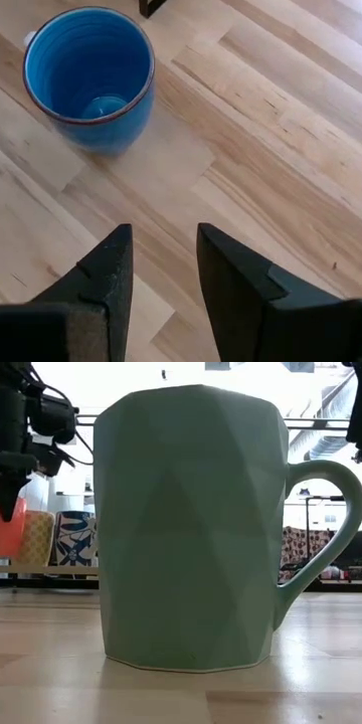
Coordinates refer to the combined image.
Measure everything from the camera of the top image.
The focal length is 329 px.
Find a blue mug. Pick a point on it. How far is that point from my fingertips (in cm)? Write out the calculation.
Where the fingertips would meet: at (169, 238), depth: about 10.9 cm
Blue mug: at (93, 75), depth: about 27.9 cm
Forward = object depth - fingertip depth = 27.9 - 10.9 = 17.0 cm
Right of the fingertips: about -4.9 cm
Down from the fingertips: about -11.0 cm
Total distance = sqrt(forward^2 + right^2 + down^2) = sqrt(17.0^2 + (-4.9)^2 + (-11.0)^2) = 20.8 cm
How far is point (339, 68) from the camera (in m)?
0.317
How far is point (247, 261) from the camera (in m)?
0.078
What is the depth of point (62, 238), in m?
0.290
